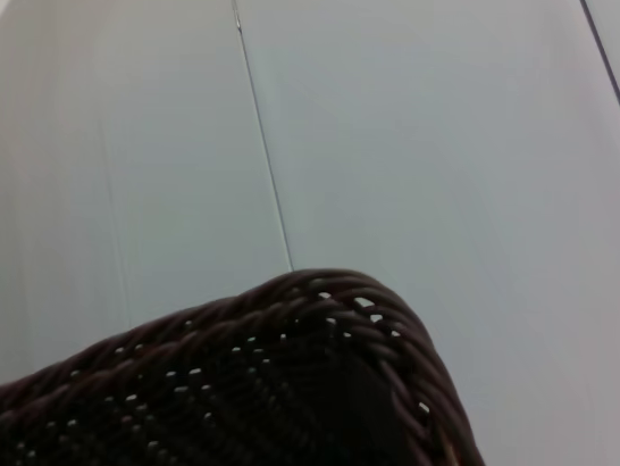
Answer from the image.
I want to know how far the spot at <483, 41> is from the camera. 633 mm
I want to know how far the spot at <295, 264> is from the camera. 785 mm
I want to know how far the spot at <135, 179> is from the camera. 1038 mm
